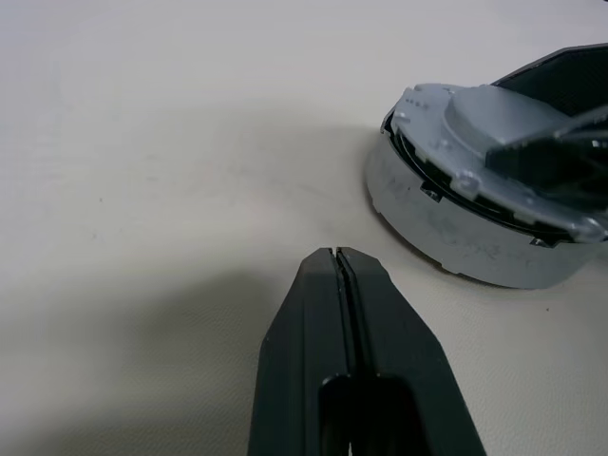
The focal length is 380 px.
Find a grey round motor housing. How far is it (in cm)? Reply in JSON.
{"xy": [446, 222], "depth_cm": 11.7}
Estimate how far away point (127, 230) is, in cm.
11.4
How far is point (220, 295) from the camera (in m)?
0.104
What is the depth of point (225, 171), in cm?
13.8
